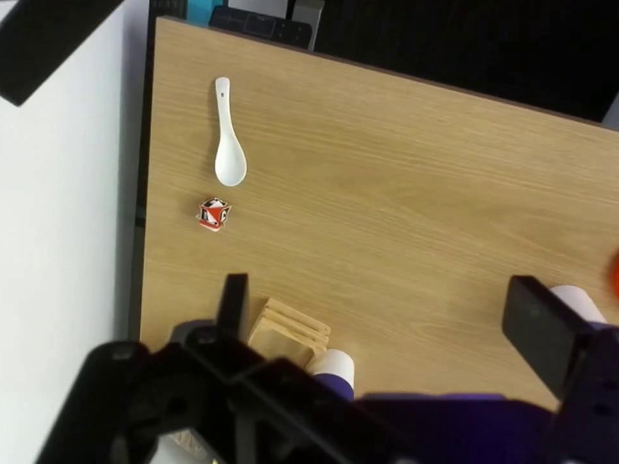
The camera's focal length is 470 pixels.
### Camera-to-white spoon @ (229, 138) range? Round it. Spell it out.
sixty-three centimetres

### Need depth of pixel (481, 290) from the camera. Round it. Spell it out.
sixty-seven centimetres

### pixel (264, 48) or pixel (203, 342) nearer to camera
pixel (203, 342)

### Pixel (432, 127) is how far from the camera? Round it. Spell it out.
fifty-eight centimetres

### In the actual world, pixel (481, 290) is how far from the white spoon @ (229, 138)? Round it. Spell it out.
forty-one centimetres

